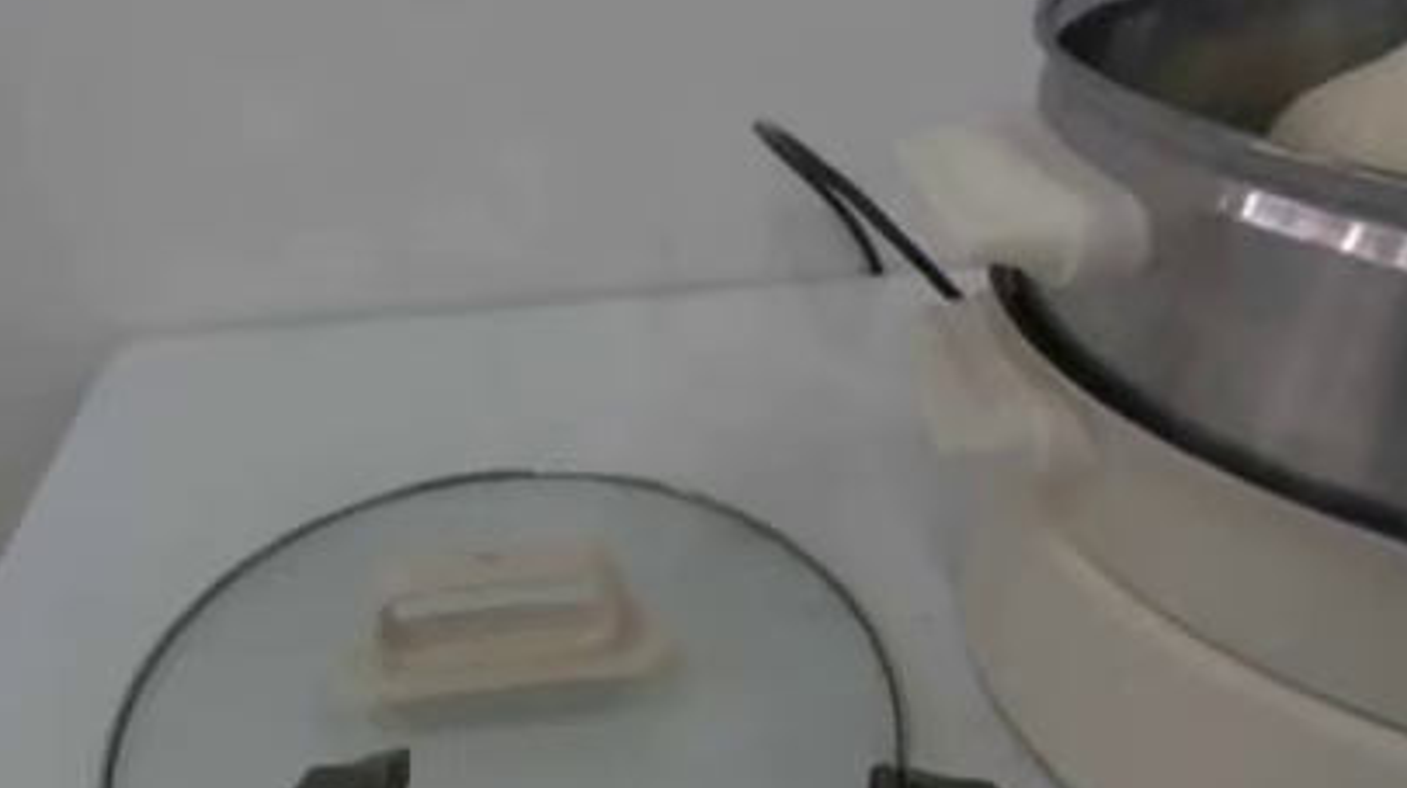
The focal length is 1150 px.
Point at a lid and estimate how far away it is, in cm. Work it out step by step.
Location: (564, 630)
Edges: (131, 700), (888, 666)
Span in the image = sqrt((888 - 131)**2 + (700 - 666)**2) = 758 px
True span ~ 27.5 cm
Distance = focal length * true span / span in the image = 1150 * 27.5 / 758 = 41.7 cm
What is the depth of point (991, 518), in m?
0.37
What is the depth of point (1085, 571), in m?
0.33
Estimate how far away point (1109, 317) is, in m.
0.29
